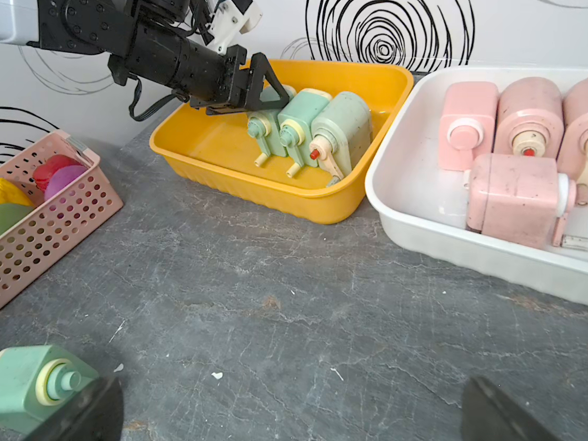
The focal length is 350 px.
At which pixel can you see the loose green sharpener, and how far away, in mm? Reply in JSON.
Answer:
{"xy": [31, 385], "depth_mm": 307}

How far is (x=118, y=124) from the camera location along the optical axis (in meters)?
0.740

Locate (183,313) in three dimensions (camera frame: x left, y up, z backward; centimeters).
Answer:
(12.5, -9.7, -40.7)

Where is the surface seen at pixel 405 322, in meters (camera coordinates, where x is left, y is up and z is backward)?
(-0.103, -0.087, -0.336)

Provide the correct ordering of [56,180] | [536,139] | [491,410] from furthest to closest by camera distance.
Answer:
[56,180]
[536,139]
[491,410]

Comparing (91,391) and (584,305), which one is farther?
(584,305)

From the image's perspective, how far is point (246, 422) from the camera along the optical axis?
31.9 cm

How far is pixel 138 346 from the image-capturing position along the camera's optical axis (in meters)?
0.397

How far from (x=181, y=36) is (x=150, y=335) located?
0.311 metres

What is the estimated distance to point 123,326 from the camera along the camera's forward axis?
41.8 centimetres

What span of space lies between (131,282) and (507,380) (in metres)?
0.415

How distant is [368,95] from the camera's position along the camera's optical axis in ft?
1.715

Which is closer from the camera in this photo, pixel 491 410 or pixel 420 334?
pixel 491 410

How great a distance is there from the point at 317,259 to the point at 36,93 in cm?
58.7

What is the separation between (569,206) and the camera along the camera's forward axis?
0.289 m

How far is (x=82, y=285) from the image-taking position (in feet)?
1.566

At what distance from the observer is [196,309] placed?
1.333 feet

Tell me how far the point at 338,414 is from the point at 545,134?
0.996ft
